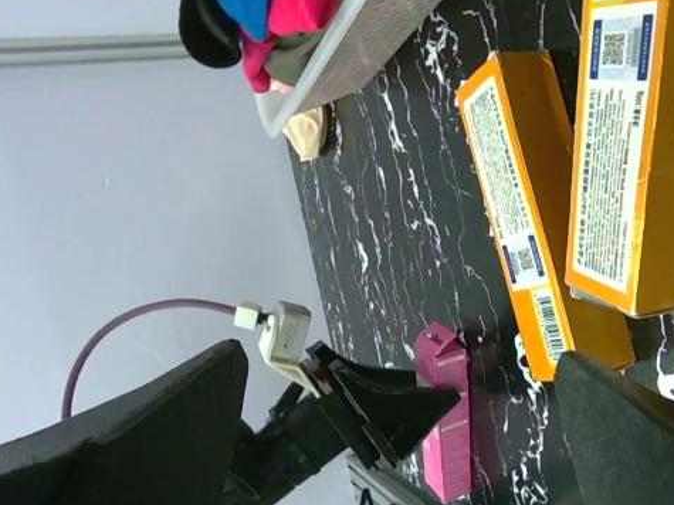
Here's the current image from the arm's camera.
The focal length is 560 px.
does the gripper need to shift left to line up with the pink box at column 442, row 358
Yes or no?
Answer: no
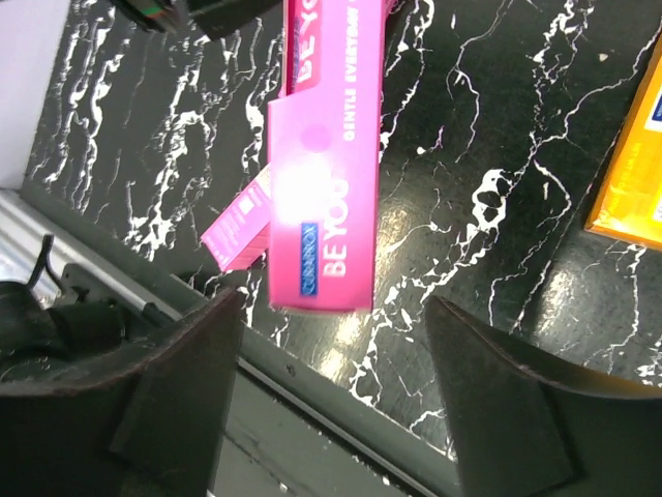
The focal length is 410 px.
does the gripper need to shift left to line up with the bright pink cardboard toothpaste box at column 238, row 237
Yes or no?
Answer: yes
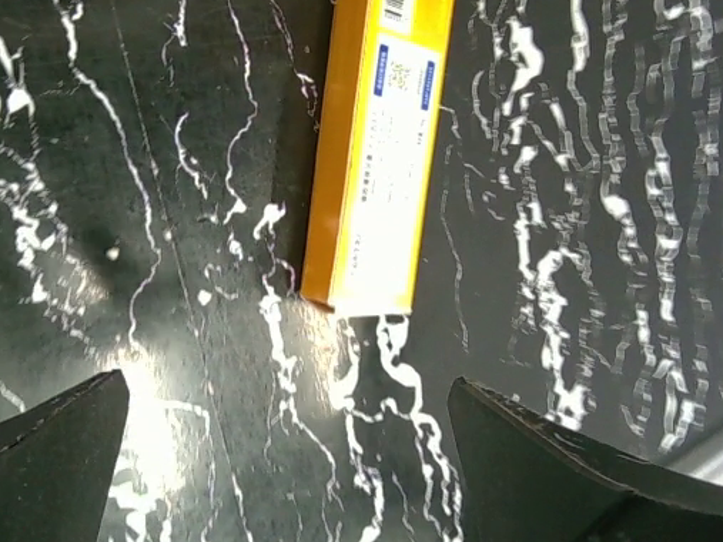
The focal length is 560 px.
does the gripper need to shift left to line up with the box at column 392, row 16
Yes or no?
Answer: no
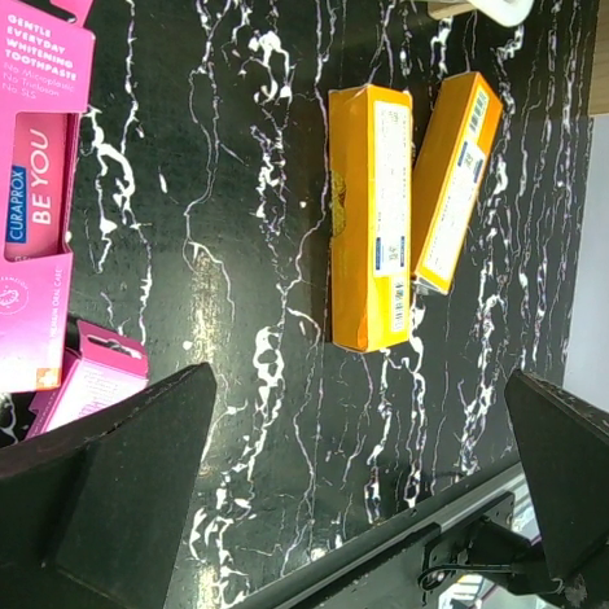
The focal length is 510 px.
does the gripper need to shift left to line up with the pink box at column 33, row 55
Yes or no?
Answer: yes
